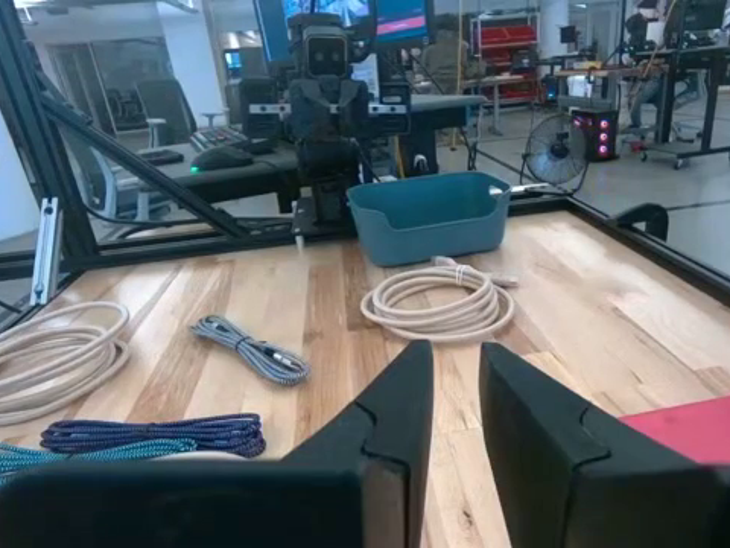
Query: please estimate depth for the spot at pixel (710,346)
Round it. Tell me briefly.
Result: The distance between the lens and the spot at pixel (710,346) is 38 cm.
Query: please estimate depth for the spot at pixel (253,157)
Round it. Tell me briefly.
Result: The distance between the lens and the spot at pixel (253,157) is 107 cm.
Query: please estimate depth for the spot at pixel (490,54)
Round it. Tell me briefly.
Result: The distance between the lens and the spot at pixel (490,54) is 443 cm.
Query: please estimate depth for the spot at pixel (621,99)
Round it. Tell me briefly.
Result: The distance between the lens and the spot at pixel (621,99) is 469 cm.
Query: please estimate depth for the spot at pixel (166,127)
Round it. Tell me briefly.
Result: The distance between the lens and the spot at pixel (166,127) is 380 cm.
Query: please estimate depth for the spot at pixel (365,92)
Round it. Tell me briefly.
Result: The distance between the lens and the spot at pixel (365,92) is 56 cm.
